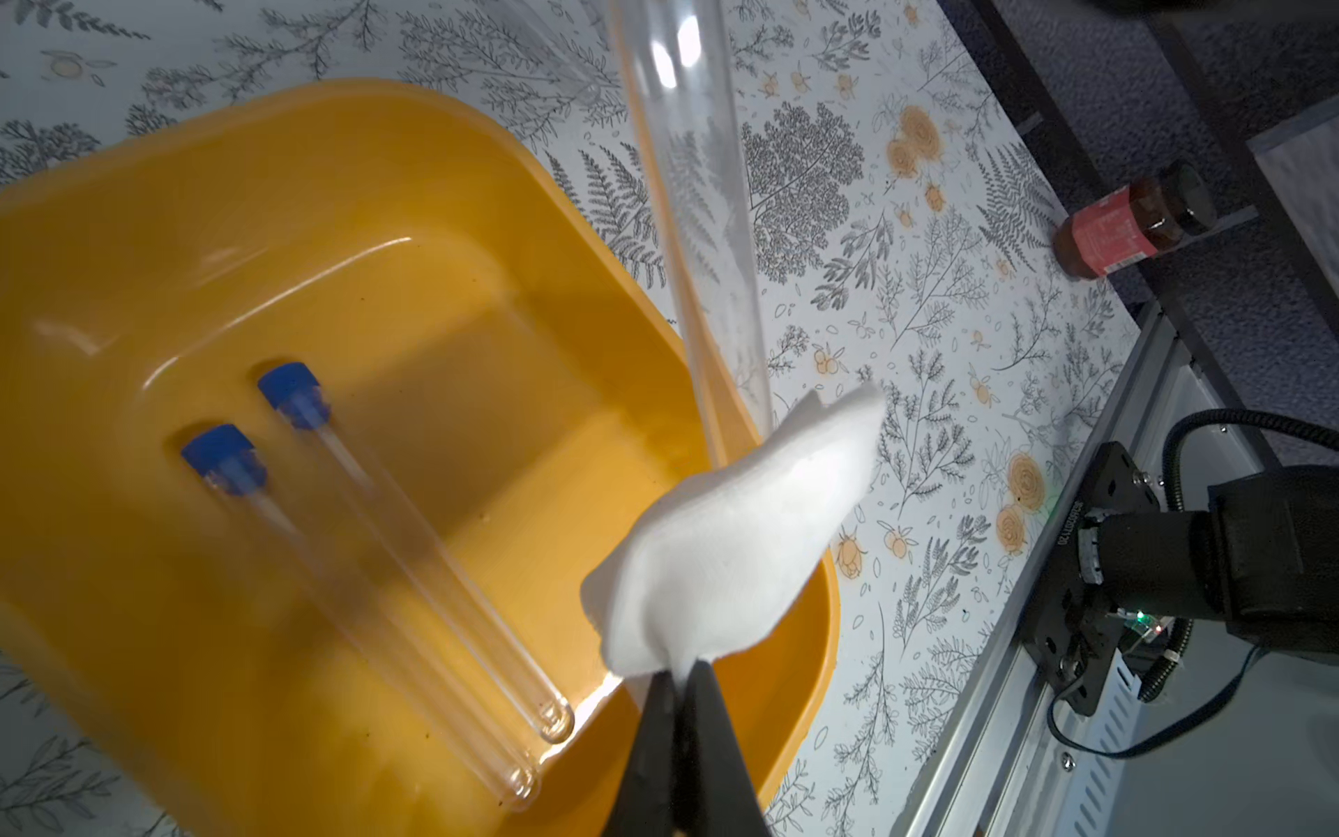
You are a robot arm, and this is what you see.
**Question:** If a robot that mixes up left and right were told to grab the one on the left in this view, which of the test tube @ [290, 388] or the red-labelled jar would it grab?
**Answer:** the red-labelled jar

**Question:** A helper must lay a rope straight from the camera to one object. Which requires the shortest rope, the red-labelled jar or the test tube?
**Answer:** the test tube

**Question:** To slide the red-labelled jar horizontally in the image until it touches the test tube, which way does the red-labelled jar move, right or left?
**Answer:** left

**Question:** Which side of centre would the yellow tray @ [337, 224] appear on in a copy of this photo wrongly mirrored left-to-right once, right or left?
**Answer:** right

